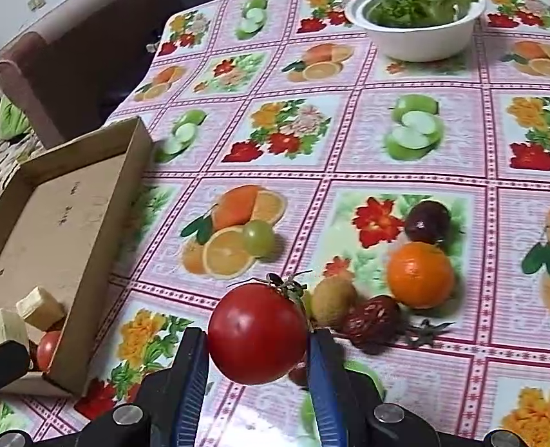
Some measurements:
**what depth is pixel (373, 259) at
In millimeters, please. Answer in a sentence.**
That's 237 mm.

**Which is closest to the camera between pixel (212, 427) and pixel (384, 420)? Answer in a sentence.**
Pixel (384, 420) is in front.

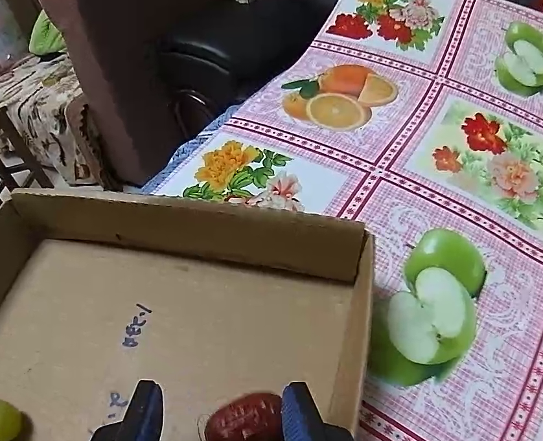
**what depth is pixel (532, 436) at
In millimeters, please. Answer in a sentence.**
That's 124 mm.

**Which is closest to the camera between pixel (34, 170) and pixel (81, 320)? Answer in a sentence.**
Pixel (81, 320) is in front.

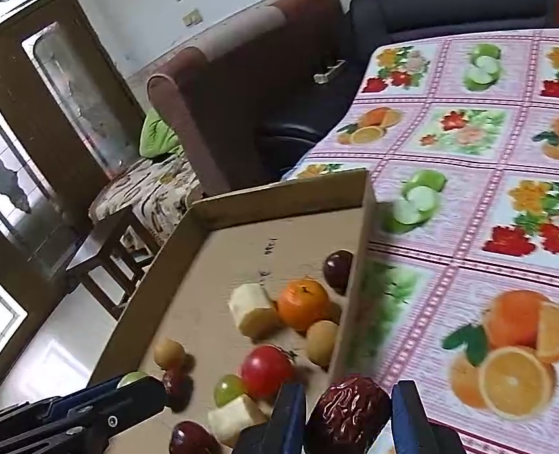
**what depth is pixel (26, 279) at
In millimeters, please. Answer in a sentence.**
That's 2608 mm.

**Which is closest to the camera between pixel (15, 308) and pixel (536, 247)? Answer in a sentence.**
Pixel (536, 247) is in front.

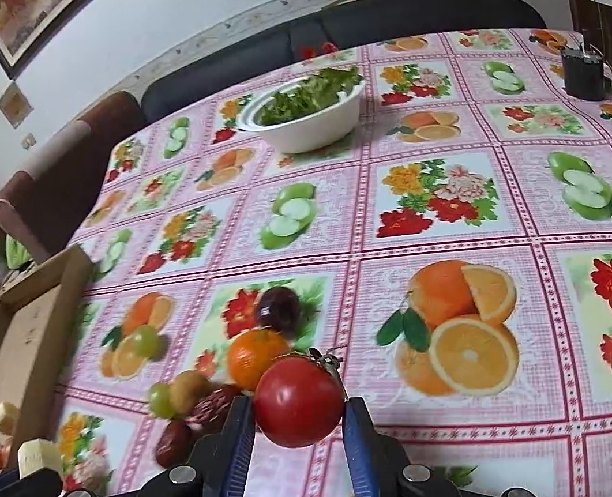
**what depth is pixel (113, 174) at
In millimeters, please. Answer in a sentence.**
That's 583 mm.

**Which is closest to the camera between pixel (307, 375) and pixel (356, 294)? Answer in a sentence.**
Pixel (307, 375) is in front.

